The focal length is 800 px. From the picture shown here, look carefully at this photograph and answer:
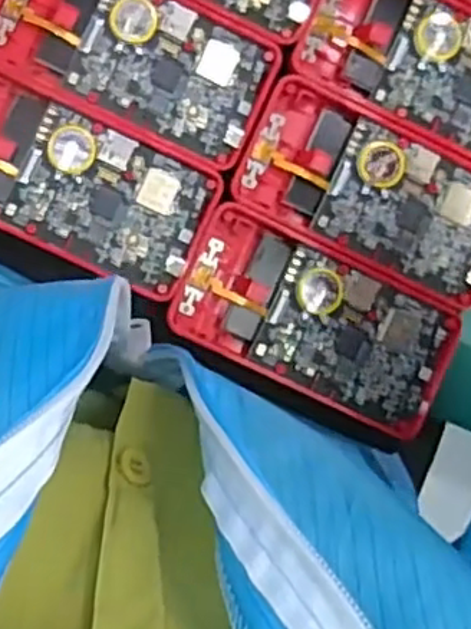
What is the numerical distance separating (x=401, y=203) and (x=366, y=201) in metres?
0.016

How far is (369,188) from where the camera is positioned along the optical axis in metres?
0.361

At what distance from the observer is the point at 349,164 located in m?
0.358

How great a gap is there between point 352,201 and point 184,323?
0.092m

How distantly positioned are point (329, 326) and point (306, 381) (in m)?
0.026

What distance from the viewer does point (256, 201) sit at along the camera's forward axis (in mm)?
353

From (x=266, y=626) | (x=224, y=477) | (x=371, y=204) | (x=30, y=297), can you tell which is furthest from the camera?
(x=371, y=204)

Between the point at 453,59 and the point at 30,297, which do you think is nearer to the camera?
the point at 30,297

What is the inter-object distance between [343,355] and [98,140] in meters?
0.143

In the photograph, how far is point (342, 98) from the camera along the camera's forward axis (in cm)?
35.5

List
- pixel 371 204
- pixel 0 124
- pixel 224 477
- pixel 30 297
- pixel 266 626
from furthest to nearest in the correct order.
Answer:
pixel 371 204 → pixel 0 124 → pixel 30 297 → pixel 224 477 → pixel 266 626

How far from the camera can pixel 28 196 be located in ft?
1.080

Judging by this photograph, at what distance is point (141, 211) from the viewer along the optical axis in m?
0.342

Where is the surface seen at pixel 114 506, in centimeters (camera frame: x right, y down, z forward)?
(-3.7, 5.7, 24.3)

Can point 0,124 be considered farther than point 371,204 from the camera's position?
No

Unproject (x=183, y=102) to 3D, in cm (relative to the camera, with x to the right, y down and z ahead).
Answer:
(-2.3, -9.3, 34.3)

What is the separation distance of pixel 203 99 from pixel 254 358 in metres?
0.115

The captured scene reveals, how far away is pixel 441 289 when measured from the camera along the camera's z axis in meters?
0.372

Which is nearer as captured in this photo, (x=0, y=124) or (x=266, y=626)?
(x=266, y=626)

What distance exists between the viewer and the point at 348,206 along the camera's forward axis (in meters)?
0.359

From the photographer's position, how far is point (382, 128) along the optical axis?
0.358 metres

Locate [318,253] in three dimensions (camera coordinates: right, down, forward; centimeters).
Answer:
(3.6, -2.8, 35.7)

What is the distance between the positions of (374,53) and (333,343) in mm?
131
